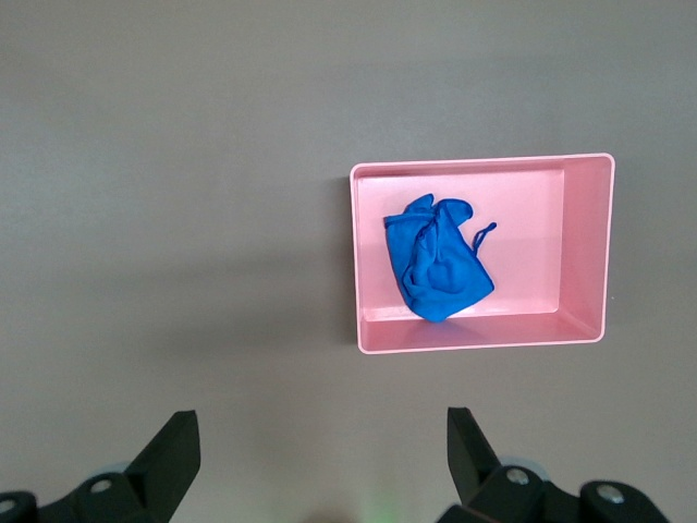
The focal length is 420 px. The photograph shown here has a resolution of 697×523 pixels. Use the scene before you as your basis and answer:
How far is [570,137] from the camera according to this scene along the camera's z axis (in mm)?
587

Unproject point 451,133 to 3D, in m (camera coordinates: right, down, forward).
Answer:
(0.140, -0.181, 0.586)

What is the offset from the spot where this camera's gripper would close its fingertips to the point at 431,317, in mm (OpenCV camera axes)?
(126, 18, 441)

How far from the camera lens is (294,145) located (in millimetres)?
589

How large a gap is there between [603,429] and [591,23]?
0.606 meters

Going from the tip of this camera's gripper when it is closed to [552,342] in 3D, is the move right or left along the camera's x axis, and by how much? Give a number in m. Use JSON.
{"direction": "right", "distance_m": 0.274}

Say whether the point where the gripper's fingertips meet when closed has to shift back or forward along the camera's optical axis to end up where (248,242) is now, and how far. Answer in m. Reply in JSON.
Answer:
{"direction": "forward", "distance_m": 0.451}

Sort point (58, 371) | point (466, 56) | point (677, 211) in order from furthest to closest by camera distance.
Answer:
point (58, 371) > point (677, 211) > point (466, 56)

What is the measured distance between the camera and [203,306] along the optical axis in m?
0.632

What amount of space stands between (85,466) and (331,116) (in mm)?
683

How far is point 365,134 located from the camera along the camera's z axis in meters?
0.586

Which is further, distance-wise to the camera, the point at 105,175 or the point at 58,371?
the point at 58,371

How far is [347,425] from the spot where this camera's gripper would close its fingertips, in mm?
542

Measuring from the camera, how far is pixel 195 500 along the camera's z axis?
0.695m

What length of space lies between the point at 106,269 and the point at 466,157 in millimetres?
551

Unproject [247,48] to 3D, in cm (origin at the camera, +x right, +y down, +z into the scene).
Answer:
(-14.0, -29.0, 56.5)

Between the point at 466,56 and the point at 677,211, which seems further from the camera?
the point at 677,211

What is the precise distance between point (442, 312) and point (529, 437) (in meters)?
0.272

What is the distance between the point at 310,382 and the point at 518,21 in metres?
0.593

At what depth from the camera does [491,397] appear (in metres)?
0.660

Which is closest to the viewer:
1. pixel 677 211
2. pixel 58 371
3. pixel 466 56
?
pixel 466 56

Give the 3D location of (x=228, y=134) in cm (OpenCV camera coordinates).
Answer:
(-17.2, -17.9, 58.6)

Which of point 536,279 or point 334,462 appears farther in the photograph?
point 334,462

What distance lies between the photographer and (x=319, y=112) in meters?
0.580

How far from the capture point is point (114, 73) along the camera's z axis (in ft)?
1.873

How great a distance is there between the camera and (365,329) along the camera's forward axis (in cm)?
60.4

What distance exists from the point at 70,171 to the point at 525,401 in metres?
0.764
